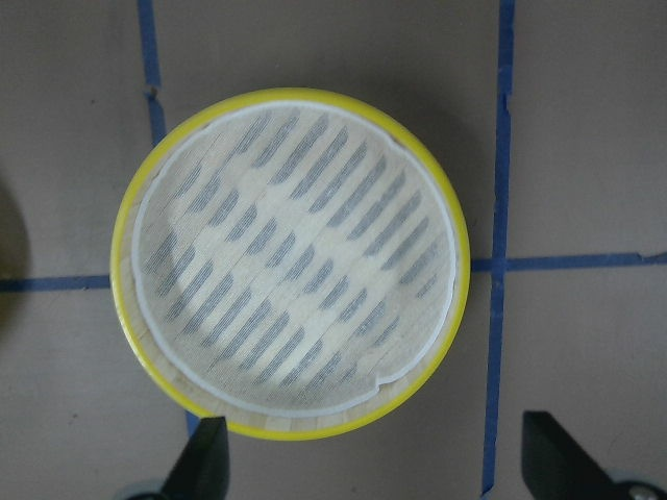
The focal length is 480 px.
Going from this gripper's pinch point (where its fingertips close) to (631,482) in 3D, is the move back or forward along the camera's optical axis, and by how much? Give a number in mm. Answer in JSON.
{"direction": "back", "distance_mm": 53}

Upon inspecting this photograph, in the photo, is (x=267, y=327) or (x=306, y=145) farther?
(x=267, y=327)

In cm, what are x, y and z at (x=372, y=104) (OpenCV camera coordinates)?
(2.5, -9.9, 32.5)

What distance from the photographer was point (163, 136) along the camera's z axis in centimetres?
32.9

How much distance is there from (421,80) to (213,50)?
139mm

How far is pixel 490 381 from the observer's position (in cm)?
37.4

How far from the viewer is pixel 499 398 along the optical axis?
37.7 cm

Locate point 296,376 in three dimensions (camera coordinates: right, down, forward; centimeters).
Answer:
(-2.7, 8.9, 34.3)

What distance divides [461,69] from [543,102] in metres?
0.061

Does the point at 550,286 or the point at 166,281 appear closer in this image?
the point at 166,281

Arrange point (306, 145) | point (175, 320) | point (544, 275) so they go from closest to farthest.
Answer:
point (306, 145) → point (175, 320) → point (544, 275)

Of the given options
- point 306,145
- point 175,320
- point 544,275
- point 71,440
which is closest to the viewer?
point 306,145

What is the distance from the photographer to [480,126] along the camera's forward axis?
1.080 ft

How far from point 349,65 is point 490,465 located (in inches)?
12.83

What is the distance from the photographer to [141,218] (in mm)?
303

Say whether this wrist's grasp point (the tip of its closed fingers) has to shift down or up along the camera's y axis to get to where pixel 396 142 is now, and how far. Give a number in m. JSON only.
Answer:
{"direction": "up", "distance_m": 0.121}

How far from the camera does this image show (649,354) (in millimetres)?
370

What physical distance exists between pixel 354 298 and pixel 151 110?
0.612ft

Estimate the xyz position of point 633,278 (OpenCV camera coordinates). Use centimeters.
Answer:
(22.0, 2.0, 35.5)

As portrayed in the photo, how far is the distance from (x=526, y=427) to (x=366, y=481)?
0.940ft

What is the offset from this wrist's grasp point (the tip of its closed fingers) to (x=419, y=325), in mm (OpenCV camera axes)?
(45, -7, 169)

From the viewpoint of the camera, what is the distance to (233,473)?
390 millimetres

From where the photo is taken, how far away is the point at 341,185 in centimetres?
31.3

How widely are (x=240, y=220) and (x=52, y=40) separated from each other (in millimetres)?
169

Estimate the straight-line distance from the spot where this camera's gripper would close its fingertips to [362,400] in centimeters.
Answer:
17.7

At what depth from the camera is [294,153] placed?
0.308m

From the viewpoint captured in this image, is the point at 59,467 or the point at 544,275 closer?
the point at 544,275
